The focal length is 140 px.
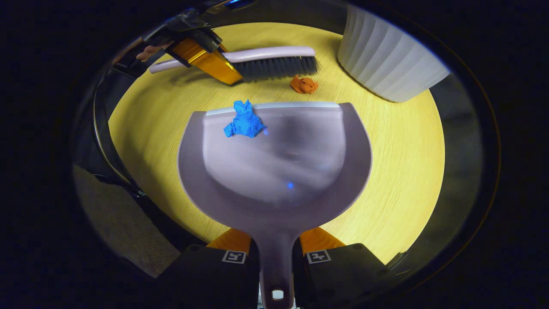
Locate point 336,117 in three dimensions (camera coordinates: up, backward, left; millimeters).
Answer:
(59, -159, -79)

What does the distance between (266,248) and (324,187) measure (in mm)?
100

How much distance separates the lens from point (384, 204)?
5.24 inches

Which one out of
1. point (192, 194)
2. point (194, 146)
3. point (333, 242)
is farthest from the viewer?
point (194, 146)

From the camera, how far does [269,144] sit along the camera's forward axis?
0.530 feet

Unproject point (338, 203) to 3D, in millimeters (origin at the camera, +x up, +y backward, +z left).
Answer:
(-50, -116, -61)

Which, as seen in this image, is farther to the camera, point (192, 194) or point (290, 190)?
point (290, 190)

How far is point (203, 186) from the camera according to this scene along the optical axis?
13.7 cm

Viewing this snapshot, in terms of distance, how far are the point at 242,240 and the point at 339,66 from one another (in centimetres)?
32.4

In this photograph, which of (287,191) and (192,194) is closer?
(192,194)

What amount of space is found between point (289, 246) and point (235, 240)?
0.137 ft

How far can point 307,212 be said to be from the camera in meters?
0.127

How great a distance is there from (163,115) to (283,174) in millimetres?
261

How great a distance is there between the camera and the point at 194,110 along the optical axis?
0.183 m

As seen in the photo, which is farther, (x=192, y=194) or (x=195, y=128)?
(x=195, y=128)

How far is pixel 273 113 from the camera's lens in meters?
0.162

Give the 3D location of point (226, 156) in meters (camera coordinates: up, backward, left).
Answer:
(0.002, -0.162, 0.060)

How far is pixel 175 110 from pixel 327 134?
260mm

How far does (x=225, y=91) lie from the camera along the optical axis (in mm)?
185

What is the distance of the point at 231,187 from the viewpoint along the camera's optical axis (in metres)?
0.154

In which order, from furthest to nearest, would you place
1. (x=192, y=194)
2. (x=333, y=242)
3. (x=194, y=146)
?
(x=194, y=146) > (x=192, y=194) > (x=333, y=242)

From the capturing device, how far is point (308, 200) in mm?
146

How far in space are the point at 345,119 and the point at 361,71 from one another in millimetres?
103
